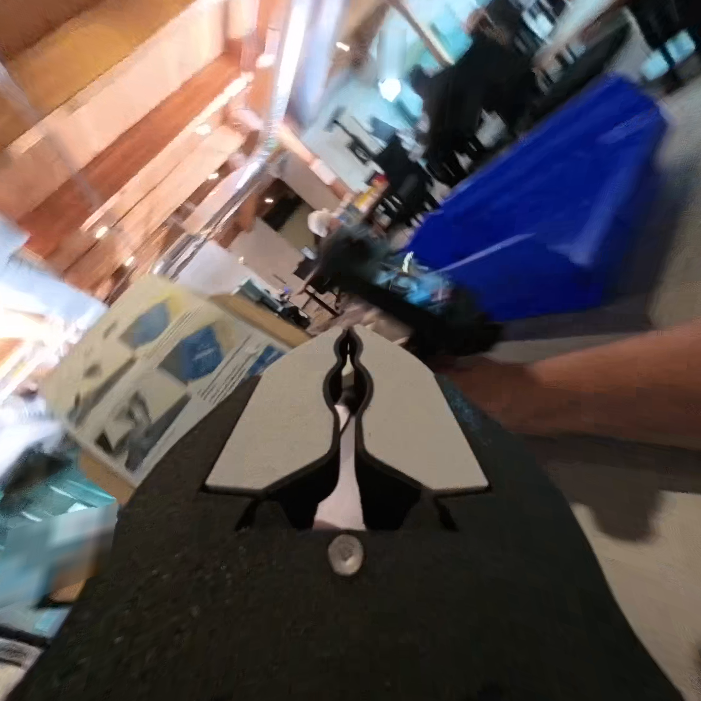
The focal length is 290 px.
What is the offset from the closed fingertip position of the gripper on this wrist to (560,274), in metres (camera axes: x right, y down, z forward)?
(0.174, -0.053, 0.098)

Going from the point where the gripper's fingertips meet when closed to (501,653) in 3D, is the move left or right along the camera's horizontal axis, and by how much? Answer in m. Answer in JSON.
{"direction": "right", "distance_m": 0.021}

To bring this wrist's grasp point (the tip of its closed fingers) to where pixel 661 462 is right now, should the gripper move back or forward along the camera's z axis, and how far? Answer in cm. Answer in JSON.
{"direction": "forward", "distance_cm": 1.9}

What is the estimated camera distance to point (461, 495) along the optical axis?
62mm

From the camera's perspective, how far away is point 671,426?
0.140 m

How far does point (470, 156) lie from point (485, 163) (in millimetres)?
202

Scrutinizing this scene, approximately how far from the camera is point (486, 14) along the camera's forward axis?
2.736 m

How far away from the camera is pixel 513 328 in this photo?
32.0 cm

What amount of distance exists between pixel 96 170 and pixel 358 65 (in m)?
4.366

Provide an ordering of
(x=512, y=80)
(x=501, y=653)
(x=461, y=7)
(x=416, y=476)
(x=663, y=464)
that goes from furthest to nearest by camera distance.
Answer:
1. (x=461, y=7)
2. (x=512, y=80)
3. (x=663, y=464)
4. (x=416, y=476)
5. (x=501, y=653)

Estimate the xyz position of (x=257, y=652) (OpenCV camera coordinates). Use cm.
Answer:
(-1.2, 4.0, 3.9)

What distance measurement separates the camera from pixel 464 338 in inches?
7.25

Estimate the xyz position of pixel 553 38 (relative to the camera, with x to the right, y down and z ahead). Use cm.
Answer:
(87.3, -134.2, 126.3)

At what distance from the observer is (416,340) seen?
199 mm

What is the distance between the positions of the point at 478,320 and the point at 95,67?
147.82 inches

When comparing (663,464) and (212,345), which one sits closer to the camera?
(663,464)

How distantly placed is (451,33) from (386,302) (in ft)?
20.611

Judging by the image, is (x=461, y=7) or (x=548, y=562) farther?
(x=461, y=7)

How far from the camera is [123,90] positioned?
299.3cm

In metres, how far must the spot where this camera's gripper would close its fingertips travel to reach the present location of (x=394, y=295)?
0.049

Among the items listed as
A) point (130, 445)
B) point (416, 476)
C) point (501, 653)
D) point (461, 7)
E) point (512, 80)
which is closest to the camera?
point (501, 653)

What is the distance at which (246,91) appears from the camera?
4482 millimetres

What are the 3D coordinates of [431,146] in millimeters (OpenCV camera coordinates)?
(818, -2062, 2974)

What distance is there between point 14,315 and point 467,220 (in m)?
4.405

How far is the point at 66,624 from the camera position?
4.4 cm

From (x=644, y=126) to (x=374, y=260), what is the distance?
31.3 cm
